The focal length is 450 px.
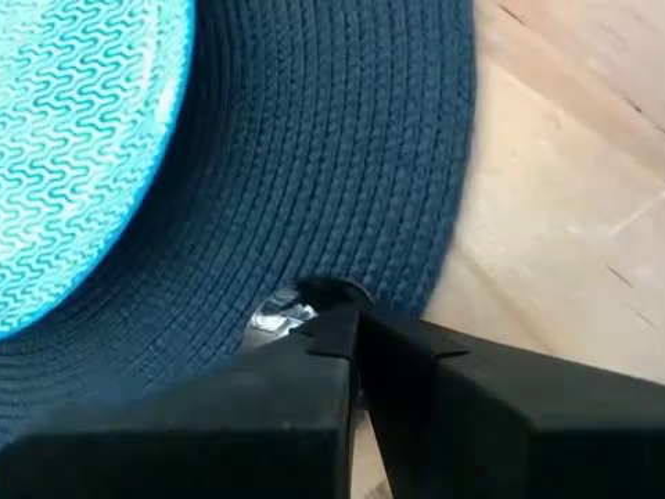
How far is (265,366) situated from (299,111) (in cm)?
11.6

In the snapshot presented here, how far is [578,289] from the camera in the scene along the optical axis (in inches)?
4.84

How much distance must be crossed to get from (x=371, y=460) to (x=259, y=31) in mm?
153

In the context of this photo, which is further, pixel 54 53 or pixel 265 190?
pixel 54 53

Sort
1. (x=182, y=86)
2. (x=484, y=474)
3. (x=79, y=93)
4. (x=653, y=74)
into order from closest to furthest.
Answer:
(x=484, y=474), (x=653, y=74), (x=182, y=86), (x=79, y=93)

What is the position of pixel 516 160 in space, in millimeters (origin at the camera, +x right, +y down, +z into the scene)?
(53, -26, 133)

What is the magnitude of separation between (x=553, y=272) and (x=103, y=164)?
0.517 ft

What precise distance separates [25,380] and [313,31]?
0.181m

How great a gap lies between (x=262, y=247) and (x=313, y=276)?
0.023 meters

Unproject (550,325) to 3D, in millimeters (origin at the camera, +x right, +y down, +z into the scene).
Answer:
(59, 21, 124)

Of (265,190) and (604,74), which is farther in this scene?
(265,190)

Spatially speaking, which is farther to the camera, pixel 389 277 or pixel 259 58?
pixel 259 58

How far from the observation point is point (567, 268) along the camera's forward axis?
0.408ft

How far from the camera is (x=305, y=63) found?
15.9 centimetres

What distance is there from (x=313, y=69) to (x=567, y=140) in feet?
0.277

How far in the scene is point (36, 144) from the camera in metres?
0.183

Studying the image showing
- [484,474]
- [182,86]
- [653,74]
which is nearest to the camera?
[484,474]

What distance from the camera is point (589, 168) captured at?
12.6cm

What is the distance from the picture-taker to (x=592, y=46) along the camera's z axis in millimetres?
130

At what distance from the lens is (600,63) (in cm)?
12.8

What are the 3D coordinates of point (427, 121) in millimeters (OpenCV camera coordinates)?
(29, -40, 142)

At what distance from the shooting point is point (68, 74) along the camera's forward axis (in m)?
0.182

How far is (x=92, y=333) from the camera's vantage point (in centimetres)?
17.4
